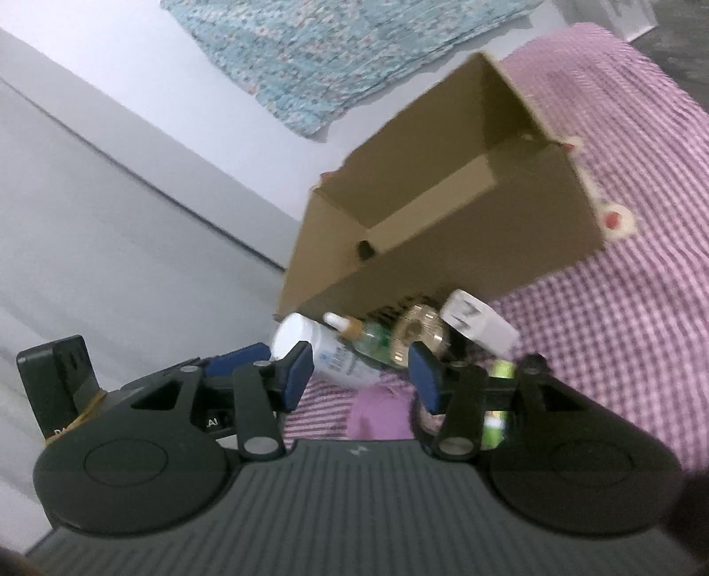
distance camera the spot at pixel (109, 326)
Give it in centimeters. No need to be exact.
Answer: 97 cm or so.
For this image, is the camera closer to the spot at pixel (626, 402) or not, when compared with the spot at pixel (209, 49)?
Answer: yes
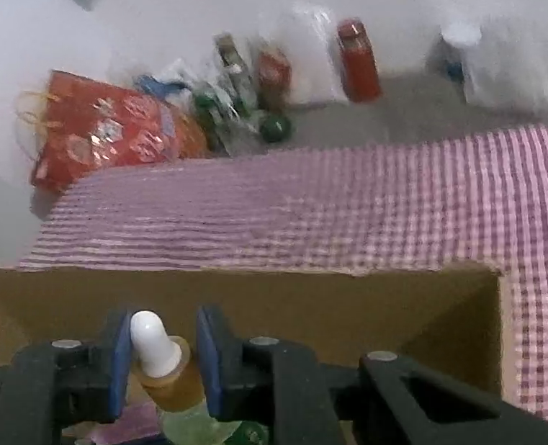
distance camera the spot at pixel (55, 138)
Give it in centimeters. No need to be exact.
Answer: 108 cm or so.
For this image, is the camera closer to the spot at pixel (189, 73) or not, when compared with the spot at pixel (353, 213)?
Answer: no
